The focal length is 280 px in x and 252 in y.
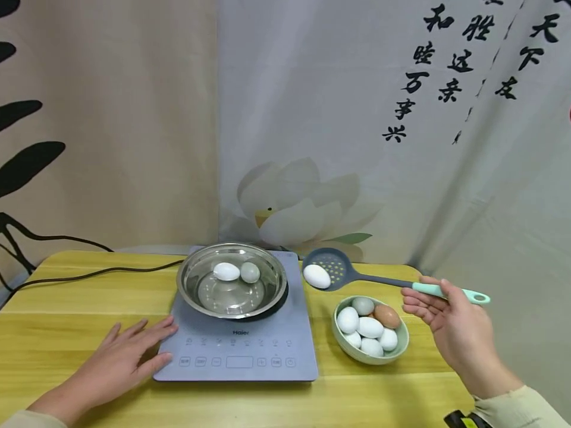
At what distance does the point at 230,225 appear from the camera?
0.704 m

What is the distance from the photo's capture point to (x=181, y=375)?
456mm

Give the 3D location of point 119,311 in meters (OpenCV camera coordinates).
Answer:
(-0.344, 0.223, 0.580)

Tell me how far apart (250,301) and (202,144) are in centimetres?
36.9

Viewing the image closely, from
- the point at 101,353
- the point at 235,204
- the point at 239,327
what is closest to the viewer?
the point at 101,353

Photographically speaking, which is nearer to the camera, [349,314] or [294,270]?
[349,314]

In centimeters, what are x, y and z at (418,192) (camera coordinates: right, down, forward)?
(32.7, -6.0, 71.2)

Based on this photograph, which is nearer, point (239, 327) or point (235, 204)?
point (239, 327)

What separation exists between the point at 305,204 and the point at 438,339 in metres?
0.402

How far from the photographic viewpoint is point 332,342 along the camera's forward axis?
0.606 meters

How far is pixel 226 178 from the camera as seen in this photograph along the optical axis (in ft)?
2.031

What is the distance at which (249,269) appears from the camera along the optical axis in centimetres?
62.7

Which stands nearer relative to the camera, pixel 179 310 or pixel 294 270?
pixel 179 310

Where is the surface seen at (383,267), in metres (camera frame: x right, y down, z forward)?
(0.290, 0.177, 0.851)

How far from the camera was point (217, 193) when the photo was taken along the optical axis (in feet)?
2.093

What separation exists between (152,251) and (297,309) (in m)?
0.399

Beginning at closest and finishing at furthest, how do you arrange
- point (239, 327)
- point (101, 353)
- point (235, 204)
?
point (101, 353), point (239, 327), point (235, 204)

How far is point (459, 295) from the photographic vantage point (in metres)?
0.406

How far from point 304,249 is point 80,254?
56.6 centimetres

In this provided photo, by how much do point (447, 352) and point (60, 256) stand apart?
809mm

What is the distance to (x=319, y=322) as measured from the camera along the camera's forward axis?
25.12 inches

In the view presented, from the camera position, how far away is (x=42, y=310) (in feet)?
1.822

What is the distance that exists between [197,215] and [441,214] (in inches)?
24.78
